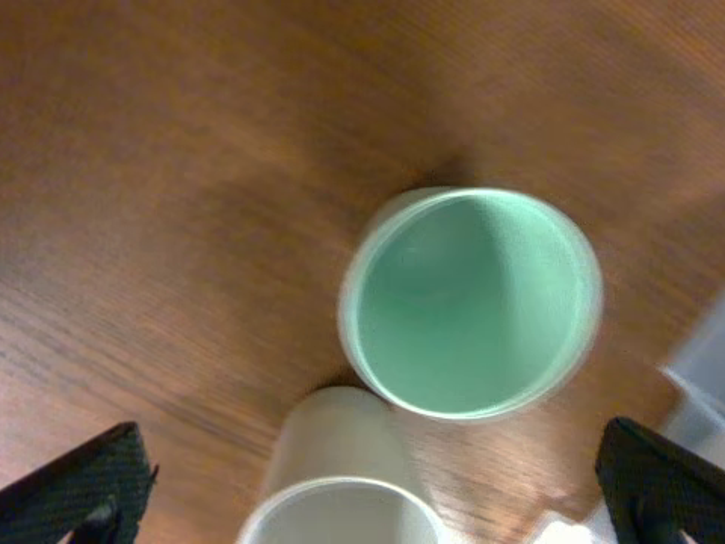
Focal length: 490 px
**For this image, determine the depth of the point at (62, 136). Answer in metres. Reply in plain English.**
The distance between the lens and the point at (62, 136) is 0.211 m.

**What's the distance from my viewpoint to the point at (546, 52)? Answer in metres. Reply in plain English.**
Along the camera's viewing axis, the point at (546, 52) is 0.212 m out.

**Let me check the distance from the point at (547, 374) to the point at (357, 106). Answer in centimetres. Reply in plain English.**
The actual distance between the point at (547, 374) and the point at (357, 106) is close to 13.4 cm.

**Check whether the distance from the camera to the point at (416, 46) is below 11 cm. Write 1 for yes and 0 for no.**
0

